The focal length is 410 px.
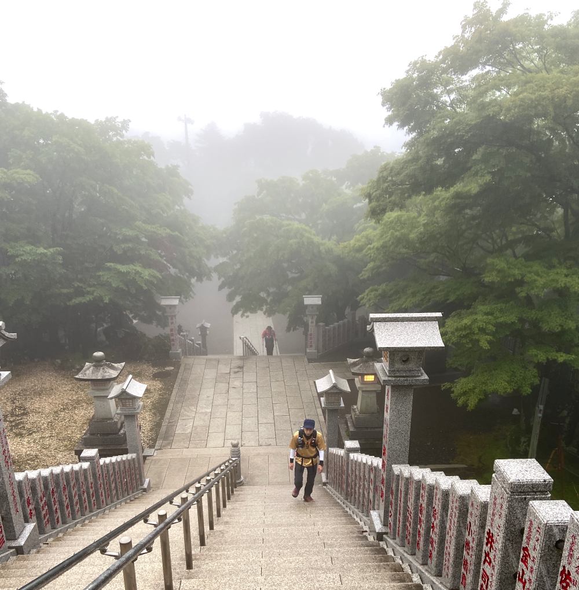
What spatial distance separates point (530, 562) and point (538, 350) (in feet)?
22.2

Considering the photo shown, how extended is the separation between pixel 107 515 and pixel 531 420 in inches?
370

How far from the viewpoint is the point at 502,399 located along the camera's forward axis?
11836 millimetres

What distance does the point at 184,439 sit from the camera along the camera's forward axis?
10.3 meters

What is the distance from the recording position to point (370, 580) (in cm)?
325

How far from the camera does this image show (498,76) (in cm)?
794

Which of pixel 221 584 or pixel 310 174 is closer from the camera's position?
pixel 221 584

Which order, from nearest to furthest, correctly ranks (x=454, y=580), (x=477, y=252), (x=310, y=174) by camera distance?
1. (x=454, y=580)
2. (x=477, y=252)
3. (x=310, y=174)

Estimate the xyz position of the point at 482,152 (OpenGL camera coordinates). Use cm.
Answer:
(364, 268, -771)

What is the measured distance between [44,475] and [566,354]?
8.46 metres

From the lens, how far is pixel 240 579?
311cm

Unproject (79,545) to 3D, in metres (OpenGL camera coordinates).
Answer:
(-2.17, -2.59, -4.23)

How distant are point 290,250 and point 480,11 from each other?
9.62 m

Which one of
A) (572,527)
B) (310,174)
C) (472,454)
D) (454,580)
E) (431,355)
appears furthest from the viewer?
(310,174)

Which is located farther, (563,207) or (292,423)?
(292,423)

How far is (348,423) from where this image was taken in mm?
10336

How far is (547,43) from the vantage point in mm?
8172

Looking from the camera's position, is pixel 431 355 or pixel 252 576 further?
pixel 431 355

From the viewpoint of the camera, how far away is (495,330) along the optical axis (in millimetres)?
7949

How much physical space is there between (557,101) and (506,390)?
16.7ft

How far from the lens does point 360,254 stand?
45.6 feet

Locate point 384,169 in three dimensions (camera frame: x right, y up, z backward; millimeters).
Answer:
(2144, 2851, -9273)

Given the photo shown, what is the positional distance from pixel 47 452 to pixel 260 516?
21.6ft
